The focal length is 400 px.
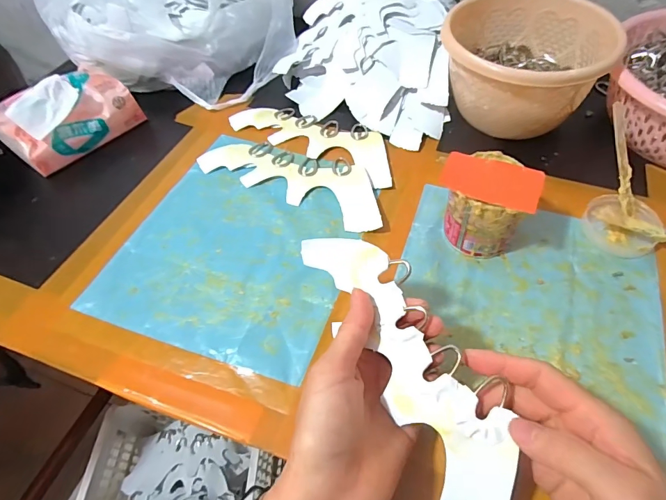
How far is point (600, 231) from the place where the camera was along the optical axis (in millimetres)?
355

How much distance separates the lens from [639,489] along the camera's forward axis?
0.558ft

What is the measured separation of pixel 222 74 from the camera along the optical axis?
21.50 inches

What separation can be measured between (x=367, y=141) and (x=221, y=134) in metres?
0.179

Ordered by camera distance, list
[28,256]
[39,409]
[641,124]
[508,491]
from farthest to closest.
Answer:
[39,409]
[28,256]
[641,124]
[508,491]

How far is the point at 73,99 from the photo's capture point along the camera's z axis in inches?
18.36

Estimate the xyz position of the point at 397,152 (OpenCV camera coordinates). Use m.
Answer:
(0.075, -0.111, 0.453)

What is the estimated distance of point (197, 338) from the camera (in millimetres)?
344

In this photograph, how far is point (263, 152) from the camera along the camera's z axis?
1.533 ft

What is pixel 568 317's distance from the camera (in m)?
0.318

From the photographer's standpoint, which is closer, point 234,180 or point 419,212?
point 419,212

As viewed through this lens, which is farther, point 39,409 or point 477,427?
point 39,409

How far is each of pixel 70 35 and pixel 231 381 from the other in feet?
1.449

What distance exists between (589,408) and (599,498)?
0.044 meters

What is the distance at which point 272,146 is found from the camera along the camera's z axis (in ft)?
1.553

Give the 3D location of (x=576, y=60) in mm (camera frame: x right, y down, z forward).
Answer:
(282, -219, 438)

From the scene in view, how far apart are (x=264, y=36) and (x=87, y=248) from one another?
35.0cm

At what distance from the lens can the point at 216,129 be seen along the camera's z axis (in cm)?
50.5

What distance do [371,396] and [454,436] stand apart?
56 mm

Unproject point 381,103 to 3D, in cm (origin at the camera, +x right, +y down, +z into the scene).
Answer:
(6.0, -17.7, 47.7)

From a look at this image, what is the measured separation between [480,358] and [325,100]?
377 mm

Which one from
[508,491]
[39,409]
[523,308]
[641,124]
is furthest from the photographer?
[39,409]

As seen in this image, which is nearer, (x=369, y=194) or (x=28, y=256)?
(x=369, y=194)
